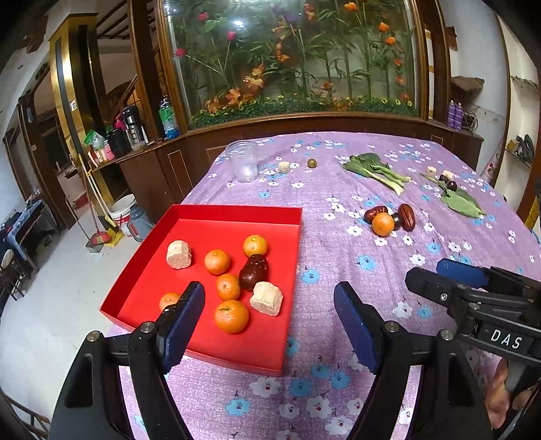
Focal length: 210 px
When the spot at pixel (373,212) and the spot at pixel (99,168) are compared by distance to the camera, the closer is the spot at pixel (373,212).
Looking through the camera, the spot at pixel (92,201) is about 160.5 cm away.
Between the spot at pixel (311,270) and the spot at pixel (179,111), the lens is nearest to the spot at pixel (311,270).
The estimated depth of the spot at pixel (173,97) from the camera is 114.0 cm.
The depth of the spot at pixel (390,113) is 113.1 cm.
